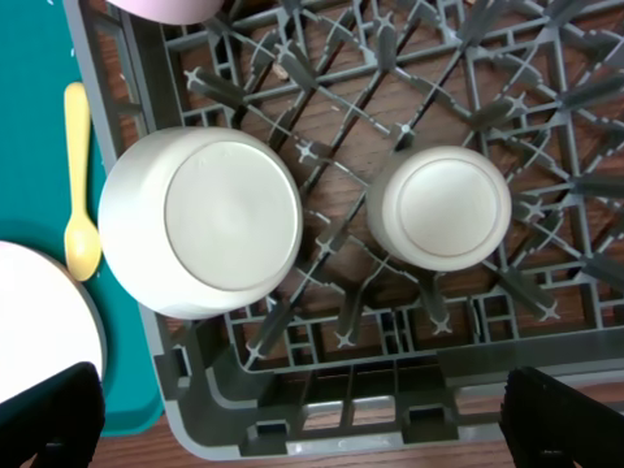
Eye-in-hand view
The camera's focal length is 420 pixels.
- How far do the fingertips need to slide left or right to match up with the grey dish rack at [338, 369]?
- right: 26 mm
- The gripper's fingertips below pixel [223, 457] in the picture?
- no
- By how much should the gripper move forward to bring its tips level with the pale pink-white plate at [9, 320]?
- ~236 mm
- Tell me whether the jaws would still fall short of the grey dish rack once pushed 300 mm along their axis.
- no
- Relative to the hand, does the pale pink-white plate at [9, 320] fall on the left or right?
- left
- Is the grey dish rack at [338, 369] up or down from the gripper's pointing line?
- down
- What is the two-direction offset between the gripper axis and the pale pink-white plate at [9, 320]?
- left: 265 mm, down: 158 mm
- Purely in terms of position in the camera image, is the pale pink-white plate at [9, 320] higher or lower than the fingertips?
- higher
